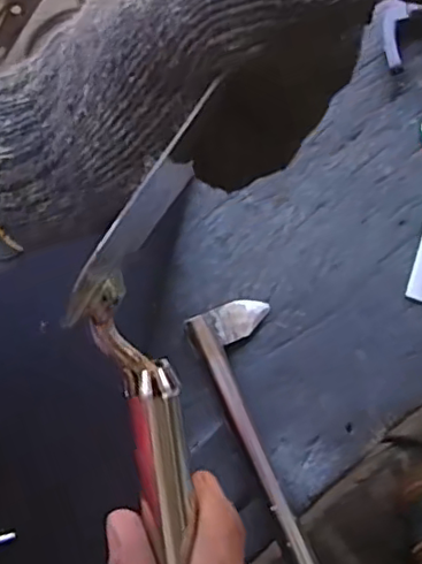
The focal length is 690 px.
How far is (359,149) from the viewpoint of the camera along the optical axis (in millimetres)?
511

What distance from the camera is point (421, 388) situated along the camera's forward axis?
1.567 feet

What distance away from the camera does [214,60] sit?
153 millimetres

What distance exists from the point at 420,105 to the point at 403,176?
0.194ft

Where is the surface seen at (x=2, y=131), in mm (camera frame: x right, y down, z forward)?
(-62, -45, 202)

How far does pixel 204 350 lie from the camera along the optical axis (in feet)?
1.550

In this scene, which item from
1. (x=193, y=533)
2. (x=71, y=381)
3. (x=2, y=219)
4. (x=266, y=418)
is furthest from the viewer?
(x=266, y=418)

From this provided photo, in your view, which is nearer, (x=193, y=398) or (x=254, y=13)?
(x=254, y=13)

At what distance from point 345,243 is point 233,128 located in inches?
11.88

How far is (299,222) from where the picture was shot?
0.503 metres

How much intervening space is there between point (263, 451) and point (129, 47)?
35.2 centimetres

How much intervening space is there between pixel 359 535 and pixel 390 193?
416mm

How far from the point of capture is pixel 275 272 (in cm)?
49.8

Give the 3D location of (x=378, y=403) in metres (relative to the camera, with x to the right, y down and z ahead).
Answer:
(0.114, 0.082, 0.474)

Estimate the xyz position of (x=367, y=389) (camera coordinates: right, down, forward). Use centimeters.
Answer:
(10.7, 7.3, 47.8)

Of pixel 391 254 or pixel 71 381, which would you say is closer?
pixel 71 381

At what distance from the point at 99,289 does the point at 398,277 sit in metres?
0.316

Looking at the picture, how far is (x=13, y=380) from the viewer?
1.312 feet

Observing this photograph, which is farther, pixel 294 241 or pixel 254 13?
pixel 294 241

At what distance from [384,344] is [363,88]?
0.637 feet

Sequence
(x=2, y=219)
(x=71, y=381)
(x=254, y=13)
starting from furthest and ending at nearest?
(x=71, y=381) > (x=2, y=219) > (x=254, y=13)

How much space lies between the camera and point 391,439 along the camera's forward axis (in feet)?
2.510

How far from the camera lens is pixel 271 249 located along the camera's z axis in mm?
500
